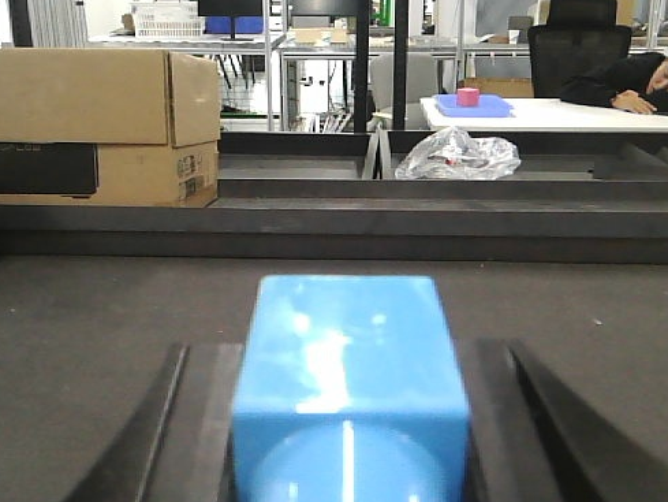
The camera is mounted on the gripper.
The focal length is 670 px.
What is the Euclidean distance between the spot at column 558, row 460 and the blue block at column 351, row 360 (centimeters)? 2.8 cm.
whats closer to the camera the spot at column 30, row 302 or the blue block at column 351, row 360 The blue block at column 351, row 360.
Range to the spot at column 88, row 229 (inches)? 37.7 in.
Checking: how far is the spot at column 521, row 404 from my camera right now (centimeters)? 9.3 cm.
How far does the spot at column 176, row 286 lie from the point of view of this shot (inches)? 34.5 in.
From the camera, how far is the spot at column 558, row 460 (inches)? 3.3 in.
